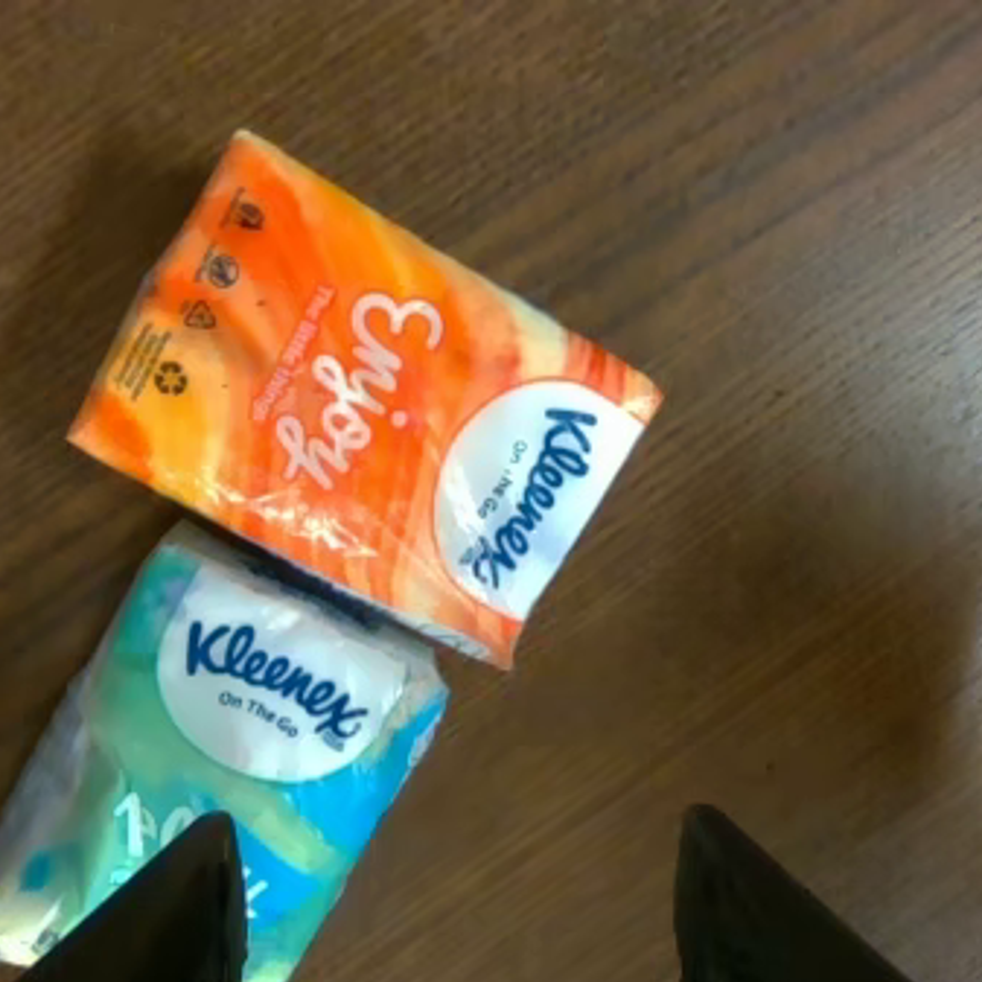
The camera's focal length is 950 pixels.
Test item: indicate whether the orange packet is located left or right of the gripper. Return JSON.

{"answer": "left"}

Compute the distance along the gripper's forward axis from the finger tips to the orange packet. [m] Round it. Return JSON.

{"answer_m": 0.06}

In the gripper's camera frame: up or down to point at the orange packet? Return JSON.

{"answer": "up"}

